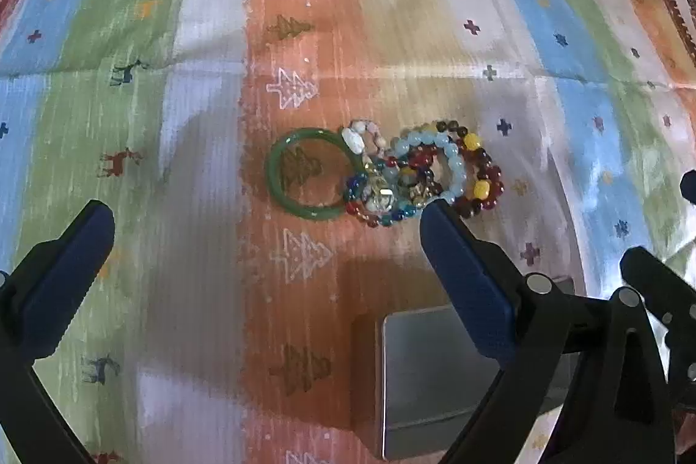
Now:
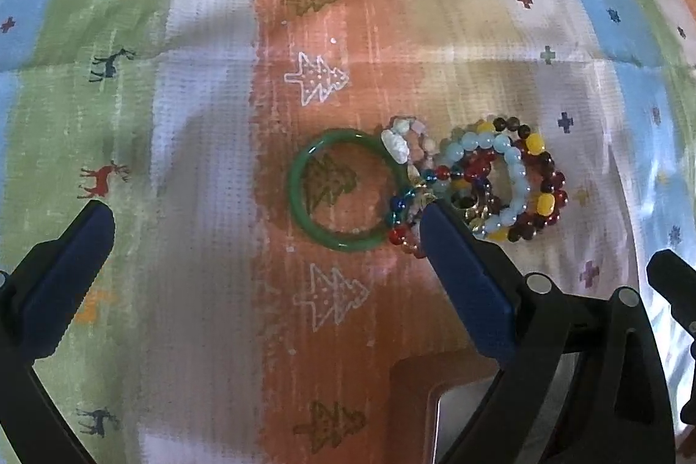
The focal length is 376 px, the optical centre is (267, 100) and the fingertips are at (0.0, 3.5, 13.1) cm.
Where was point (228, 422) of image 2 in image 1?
[214, 361]
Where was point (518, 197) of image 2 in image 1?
[456, 183]
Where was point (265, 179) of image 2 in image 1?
[249, 164]
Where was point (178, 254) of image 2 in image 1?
[178, 220]
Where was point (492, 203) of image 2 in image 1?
[432, 186]
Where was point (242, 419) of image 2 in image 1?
[226, 359]
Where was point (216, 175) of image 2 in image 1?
[210, 160]
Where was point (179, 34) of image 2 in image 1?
[184, 51]
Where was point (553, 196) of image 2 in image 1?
[488, 183]
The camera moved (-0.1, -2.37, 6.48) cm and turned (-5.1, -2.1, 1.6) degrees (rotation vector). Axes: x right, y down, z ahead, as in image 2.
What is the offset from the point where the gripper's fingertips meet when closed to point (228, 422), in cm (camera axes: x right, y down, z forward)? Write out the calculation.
Same point in image 1: (214, 361)
Lens distortion: too large to triangulate
Estimated depth ≈ 14.9 cm
Right of the camera ≈ -2.1 cm
Down from the camera ≈ 17.6 cm
From the fingertips = (right, down, depth) - fingertips = (-2.1, 17.6, 14.9) - (0.0, 3.5, 13.1) = (-2.1, 14.1, 1.8) cm
Between the fingers? no
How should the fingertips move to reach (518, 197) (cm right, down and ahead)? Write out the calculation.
Same point in image 1: (456, 183)
Lens distortion: too large to triangulate
Estimated depth ≈ 18.9 cm
Right of the camera ≈ 15.5 cm
Down from the camera ≈ 6.0 cm
From the fingertips = (right, down, depth) - fingertips = (15.5, 6.0, 18.9) - (0.0, 3.5, 13.1) = (15.5, 2.5, 5.8) cm
Between the fingers? no
